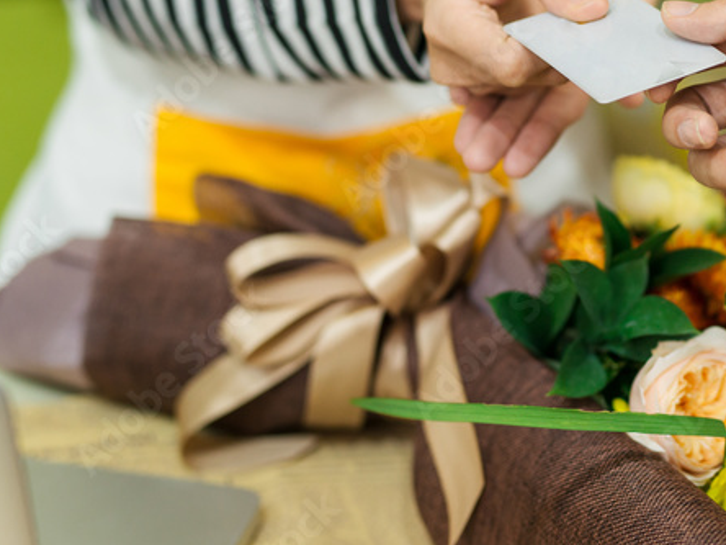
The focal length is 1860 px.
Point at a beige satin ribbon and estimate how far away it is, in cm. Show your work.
Location: (349, 331)
Opposite edges: (201, 468), (499, 190)
Size in pixels = √((499 - 201)² + (468 - 190)²) = 408 px
True size ≈ 16.8 cm
Distance = focal length · true size / size in pixels = 1860 · 16.8 / 408 = 76.6 cm
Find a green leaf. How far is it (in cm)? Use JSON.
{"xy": [545, 416], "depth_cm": 67.4}
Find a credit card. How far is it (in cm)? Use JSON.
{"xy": [615, 48], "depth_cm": 70.4}
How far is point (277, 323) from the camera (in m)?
0.757
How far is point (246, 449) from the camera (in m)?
0.787
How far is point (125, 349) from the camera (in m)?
0.794
